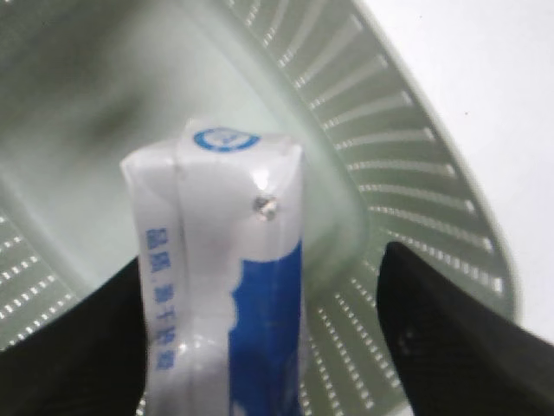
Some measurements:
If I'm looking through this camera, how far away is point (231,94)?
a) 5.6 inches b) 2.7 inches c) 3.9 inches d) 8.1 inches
d
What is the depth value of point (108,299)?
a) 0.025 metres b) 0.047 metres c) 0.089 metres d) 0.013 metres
c
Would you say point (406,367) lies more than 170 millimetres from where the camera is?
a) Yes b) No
b
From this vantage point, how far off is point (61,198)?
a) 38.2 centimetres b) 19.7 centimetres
b
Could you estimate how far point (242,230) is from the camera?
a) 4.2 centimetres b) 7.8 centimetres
b
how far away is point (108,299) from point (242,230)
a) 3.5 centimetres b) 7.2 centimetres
a
